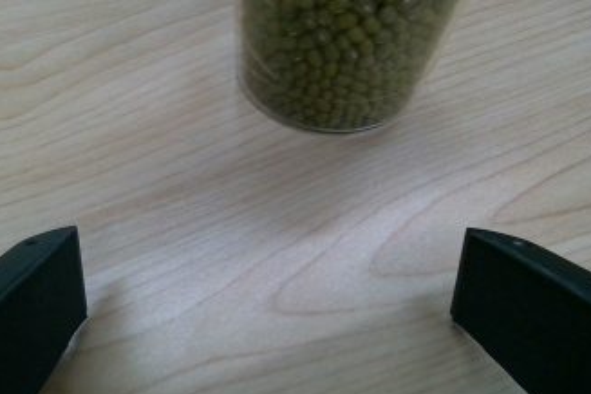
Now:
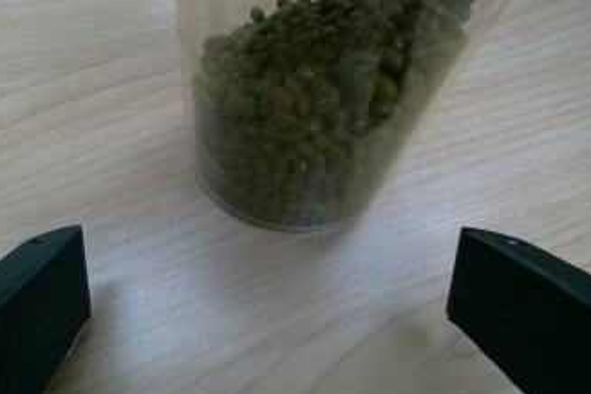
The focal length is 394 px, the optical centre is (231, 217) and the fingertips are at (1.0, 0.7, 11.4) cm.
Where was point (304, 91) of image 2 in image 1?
out of view
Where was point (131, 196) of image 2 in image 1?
[190, 115]
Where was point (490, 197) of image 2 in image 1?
[520, 95]
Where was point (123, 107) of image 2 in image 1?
[171, 45]
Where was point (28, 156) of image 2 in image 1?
[92, 91]
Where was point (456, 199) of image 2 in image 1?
[487, 99]
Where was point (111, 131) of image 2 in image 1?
[163, 64]
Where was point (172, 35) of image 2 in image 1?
out of view
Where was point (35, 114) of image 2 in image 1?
[93, 56]
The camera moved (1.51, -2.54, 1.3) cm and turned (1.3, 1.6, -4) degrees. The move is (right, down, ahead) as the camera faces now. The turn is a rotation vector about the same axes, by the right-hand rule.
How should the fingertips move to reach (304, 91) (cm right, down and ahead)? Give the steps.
Match in image 1: out of view, so can't triangulate
Depth ≈ 7.4 cm
Right of the camera = (x - centre x) × depth / focal length = (304 - 231) × 7.4 / 394 = 1.4 cm
Down from the camera = (y - centre y) × depth / focal length = (91 - 217) × 7.4 / 394 = -2.4 cm
Offset = (right, down, depth) - fingertips = (1.4, -2.4, 7.4) - (1.0, 0.7, 11.4) = (0.4, -3.1, -4.0) cm
Would closing now pinch that exact spot? no
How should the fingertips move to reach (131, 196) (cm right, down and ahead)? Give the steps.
Match in image 1: (190, 115)
Lens distortion: small
With the camera's turn undone = (190, 115) rotated by (-1.3, -1.6, 4) degrees = (186, 121)
Disparity in y = 121 - 196 = -75 px
Pixels from centre = 121 - 217 = -96 px
Depth = (focal length × move down - pixels from centre × move ahead) / disparity = (394 × (-2.54) - (-96) × 1.3) / (-75) = (-1000.76 - (-124.8)) / (-75) = -875.96 / (-75) = 11.7 cm
Right of the camera = (x - centre x) × depth / focal length = (131 - 231) × 11.7 / 394 = -3.0 cm
Down from the camera = (y - centre y) × depth / focal length = (196 - 217) × 11.7 / 394 = -0.6 cm
Offset = (right, down, depth) - fingertips = (-3.0, -0.6, 11.7) - (1.0, 0.7, 11.4) = (-4.0, -1.3, 0.3) cm
Would closing now pinch that exact spot? maybe
